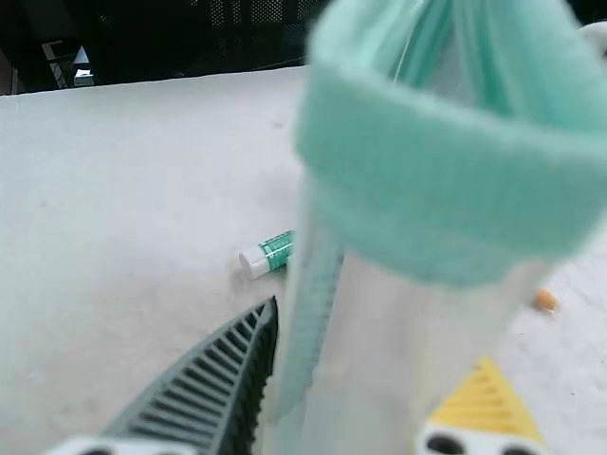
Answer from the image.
Next, the distance between the small green-and-white stick at [266, 255] and the surface at [15, 348]. I need it in mm. Reply in plain English.
Answer: From the small green-and-white stick at [266, 255] to the surface at [15, 348] it is 153 mm.
What depth would a depth sensor at the camera report for the small green-and-white stick at [266, 255] in mm? Reply in plain English.
Answer: The estimated depth of the small green-and-white stick at [266, 255] from the camera is 278 mm.
Measured from the camera, is the surface at [15, 348] farther than the surface at [49, 62]? (Y/N)
Answer: N
Now find how far the surface at [49, 62] is from the surface at [137, 140]. I need it in mm. Reply in plain English.
Answer: The surface at [49, 62] lies at a distance from the surface at [137, 140] of about 1393 mm.
Depth of the surface at [29, 211] from the viewer in mm? Reply in plain English.
Answer: From the lens, the surface at [29, 211] is about 314 mm away.
depth of the surface at [82, 304]
I need it in mm. Reply in plain English.
Answer: The distance between the lens and the surface at [82, 304] is 265 mm.
distance camera the surface at [486, 343]
I need it in mm. Reply in plain English.
Answer: The z-distance from the camera to the surface at [486, 343] is 243 mm.
